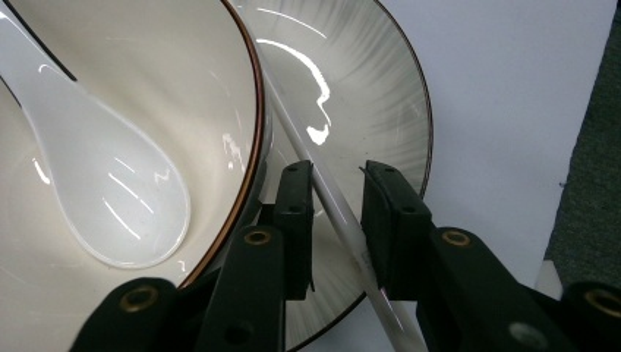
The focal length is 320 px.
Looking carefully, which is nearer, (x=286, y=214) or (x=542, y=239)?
(x=286, y=214)

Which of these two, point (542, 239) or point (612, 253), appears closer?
point (542, 239)

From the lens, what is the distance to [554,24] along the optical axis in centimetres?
16.3

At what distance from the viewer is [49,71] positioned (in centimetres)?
9.8

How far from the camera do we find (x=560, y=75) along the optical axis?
0.155 meters

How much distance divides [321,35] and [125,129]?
92 millimetres

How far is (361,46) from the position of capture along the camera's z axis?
0.448 ft

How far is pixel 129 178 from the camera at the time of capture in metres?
0.116

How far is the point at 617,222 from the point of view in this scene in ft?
2.540

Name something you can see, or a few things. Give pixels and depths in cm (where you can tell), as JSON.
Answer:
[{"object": "grey plate", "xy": [366, 94], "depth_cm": 13.5}, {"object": "white spoon", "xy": [110, 182], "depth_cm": 11.5}, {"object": "cream bowl", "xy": [182, 72], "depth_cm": 11.9}, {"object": "white chopstick", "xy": [340, 217]}]

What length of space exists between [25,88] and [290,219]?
9.4 centimetres

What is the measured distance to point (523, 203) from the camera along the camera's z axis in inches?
5.48

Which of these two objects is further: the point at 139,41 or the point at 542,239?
the point at 542,239

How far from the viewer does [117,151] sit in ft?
0.370

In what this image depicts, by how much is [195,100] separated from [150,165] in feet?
0.099

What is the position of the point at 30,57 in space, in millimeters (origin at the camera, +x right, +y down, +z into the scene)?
(-85, -36, 96)

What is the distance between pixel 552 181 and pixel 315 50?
0.400 feet

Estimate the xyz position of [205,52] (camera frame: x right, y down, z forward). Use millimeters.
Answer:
(-34, -41, 104)
